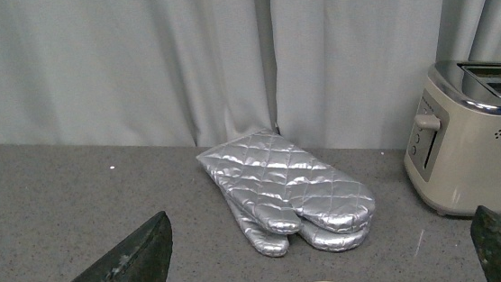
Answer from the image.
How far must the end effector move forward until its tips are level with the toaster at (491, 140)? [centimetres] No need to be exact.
31
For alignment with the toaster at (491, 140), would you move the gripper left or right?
right
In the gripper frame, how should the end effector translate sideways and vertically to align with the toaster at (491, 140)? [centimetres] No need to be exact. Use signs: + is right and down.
[25, 14]
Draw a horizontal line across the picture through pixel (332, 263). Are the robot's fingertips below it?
no
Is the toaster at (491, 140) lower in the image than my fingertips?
no
